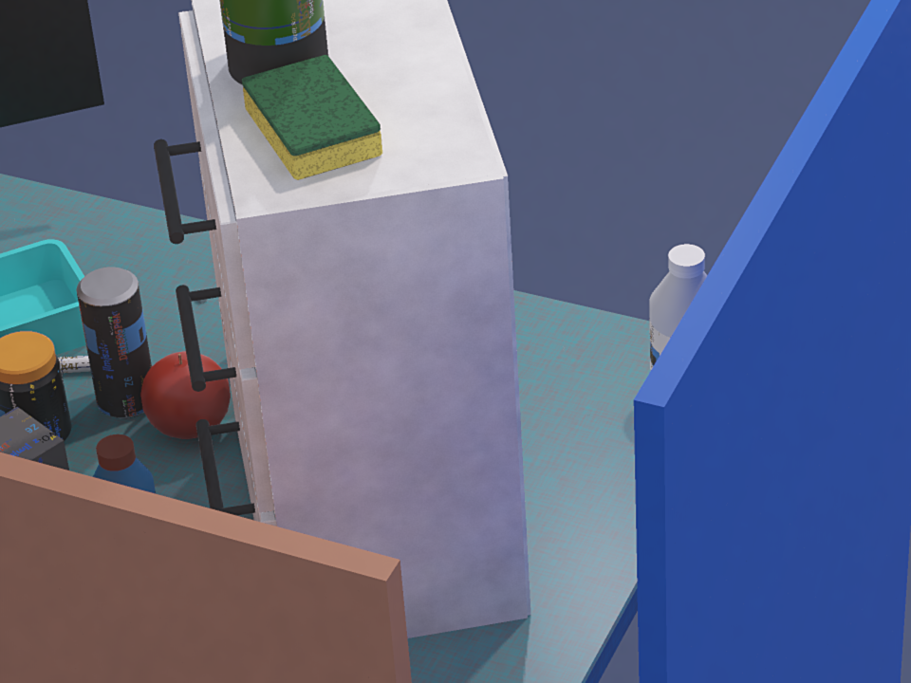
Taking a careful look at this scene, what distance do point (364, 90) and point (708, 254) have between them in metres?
1.93

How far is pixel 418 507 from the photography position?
2.09 m

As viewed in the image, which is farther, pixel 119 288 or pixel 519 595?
pixel 119 288

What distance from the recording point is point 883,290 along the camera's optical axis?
2180mm

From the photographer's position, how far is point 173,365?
2.35m

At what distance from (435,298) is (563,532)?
0.36m

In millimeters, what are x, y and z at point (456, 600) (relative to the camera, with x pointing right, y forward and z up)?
(1, 2161, -205)

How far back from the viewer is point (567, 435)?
2357mm

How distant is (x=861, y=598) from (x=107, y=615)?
0.82 m

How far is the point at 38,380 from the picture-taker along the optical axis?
7.643 feet

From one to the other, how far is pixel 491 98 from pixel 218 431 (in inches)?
80.16

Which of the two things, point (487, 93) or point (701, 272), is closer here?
point (701, 272)

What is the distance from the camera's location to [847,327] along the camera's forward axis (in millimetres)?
2089

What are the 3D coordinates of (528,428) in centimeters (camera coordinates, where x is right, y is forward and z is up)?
(6.3, 236.8, -7.5)

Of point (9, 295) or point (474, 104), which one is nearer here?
point (474, 104)

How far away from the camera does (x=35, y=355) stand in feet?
7.65

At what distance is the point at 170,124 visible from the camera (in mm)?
4233
